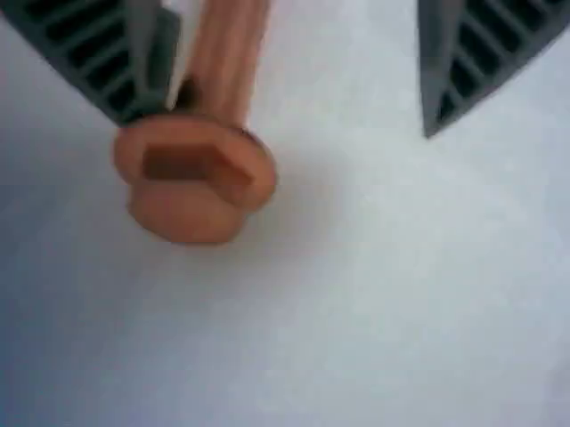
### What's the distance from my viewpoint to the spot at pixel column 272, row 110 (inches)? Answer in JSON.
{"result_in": 5.3}

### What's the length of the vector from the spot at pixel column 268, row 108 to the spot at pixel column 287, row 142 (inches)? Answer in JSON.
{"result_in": 0.5}

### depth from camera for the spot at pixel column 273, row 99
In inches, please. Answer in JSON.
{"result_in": 5.3}

